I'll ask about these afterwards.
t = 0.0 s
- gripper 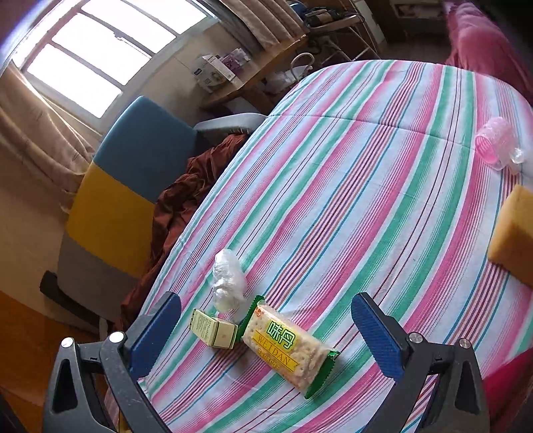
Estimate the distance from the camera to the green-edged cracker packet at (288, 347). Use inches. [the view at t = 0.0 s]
The depth is 6.3 inches.
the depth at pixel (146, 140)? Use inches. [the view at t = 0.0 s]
Pixel (146, 140) sits about 28.0 inches away.
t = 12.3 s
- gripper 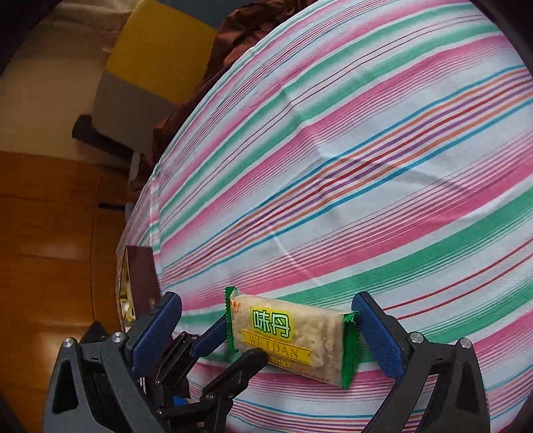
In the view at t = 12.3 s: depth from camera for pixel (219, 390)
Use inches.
That's 4.1 inches.
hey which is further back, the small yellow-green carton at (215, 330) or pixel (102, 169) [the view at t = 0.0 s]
Pixel (102, 169), by depth.
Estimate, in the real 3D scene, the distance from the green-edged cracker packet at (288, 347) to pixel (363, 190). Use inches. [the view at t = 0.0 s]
~6.9 inches
